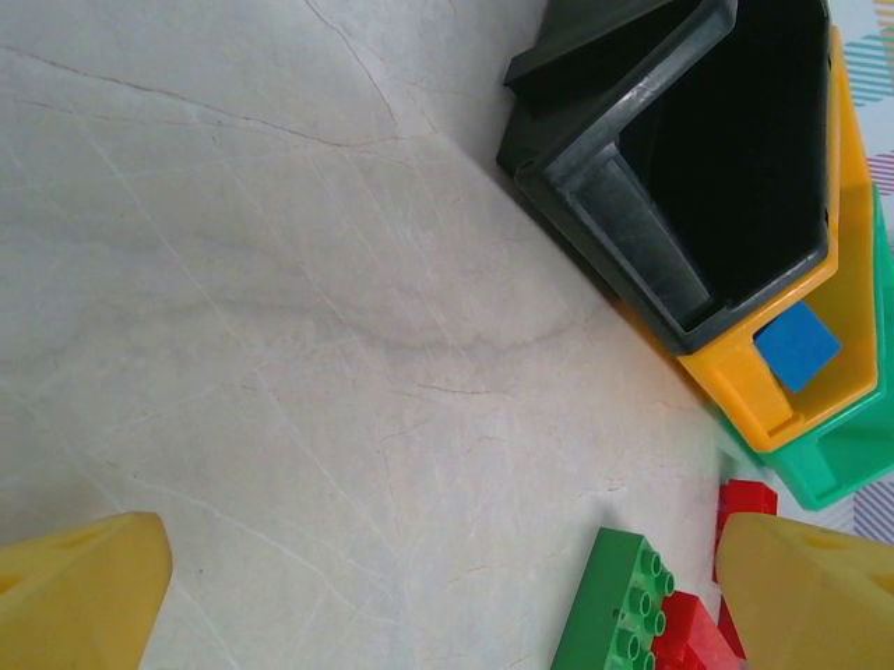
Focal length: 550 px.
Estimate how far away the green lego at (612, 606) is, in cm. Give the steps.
Actual size ≈ 3.6 cm
Endpoints: (575, 597), (663, 619)
Size in pixels = √((663 - 575)² + (619 - 597)²) = 91 px
Depth = focal length · actual size / size in pixels = 550 · 3.6 / 91 = 21.8 cm
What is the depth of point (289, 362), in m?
0.132
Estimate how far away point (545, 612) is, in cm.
19.8
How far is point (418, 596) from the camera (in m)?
0.156
